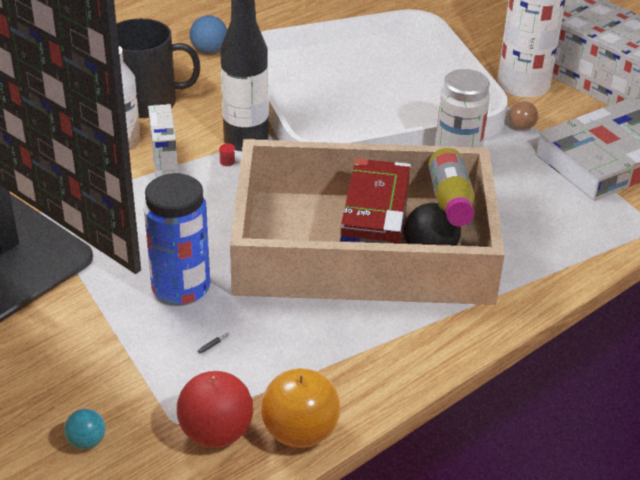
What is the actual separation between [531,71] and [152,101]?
52.6cm

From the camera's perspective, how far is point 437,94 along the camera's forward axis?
163.0 centimetres

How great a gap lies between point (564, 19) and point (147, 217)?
72.7cm

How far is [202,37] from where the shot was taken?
5.464ft

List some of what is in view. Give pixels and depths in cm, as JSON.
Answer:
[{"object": "jar", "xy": [177, 238], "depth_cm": 122.4}, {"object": "cap", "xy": [227, 155], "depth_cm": 148.1}]

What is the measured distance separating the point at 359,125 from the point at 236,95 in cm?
19.2

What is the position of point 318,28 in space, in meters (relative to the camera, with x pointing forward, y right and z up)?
(1.710, -0.002, 0.314)

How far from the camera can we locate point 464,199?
4.185 ft

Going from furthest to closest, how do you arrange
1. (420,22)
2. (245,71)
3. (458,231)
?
(420,22) → (245,71) → (458,231)

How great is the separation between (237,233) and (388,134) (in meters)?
0.314

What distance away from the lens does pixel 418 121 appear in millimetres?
1577

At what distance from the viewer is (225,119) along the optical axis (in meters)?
1.502

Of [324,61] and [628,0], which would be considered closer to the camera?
[324,61]

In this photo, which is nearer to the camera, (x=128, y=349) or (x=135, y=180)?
(x=128, y=349)

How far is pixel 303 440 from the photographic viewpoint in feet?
3.631

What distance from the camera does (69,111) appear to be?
1057 millimetres

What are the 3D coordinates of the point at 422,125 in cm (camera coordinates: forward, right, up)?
(157.0, 14.0, 15.6)

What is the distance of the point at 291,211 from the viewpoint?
142.1cm
